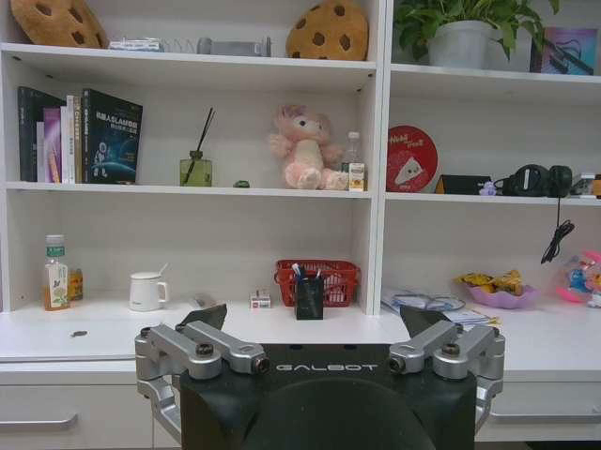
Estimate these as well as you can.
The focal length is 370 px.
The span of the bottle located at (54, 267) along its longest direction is 20.2 centimetres.
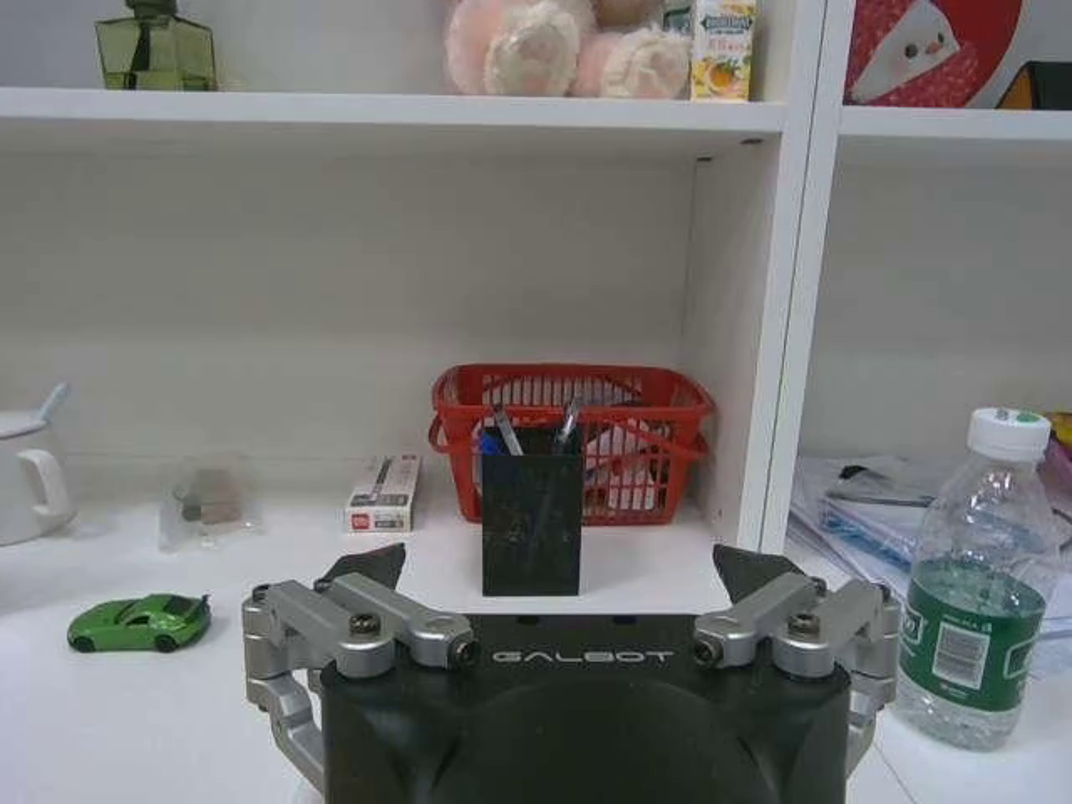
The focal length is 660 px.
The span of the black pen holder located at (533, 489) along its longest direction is 12.9 centimetres.
